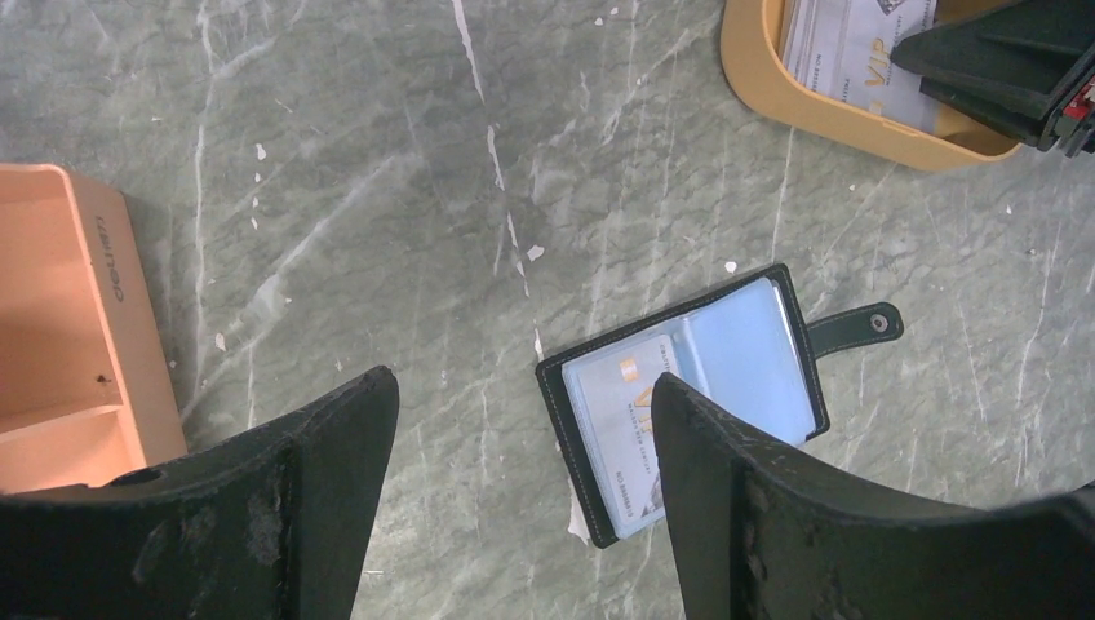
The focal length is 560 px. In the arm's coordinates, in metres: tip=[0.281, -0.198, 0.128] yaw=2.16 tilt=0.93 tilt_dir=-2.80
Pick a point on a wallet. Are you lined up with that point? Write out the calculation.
Wallet: at (731, 339)
Going straight down, the gripper lands at: (452, 351)
Error right in the image: about 0.146 m
Error up in the image: about 0.006 m
Image right, in the arm's axes = (cos(yaw), sin(yaw)) = (cos(2.16), sin(2.16)) = (-0.556, 0.831)
Image up, in the arm's axes = (-sin(yaw), cos(yaw)) = (-0.831, -0.556)
Move = error right * image right + error up * image up = 0.146 * (-0.556, 0.831) + 0.006 * (-0.831, -0.556) = (-0.086, 0.118) m
New position = tip + move = (0.281, -0.198) + (-0.086, 0.118) = (0.195, -0.080) m
Distance to move = sqrt((-0.086)^2 + 0.118^2) = 0.146 m
Lined up (within 0.02 m)? 0.146 >= 0.02, so no
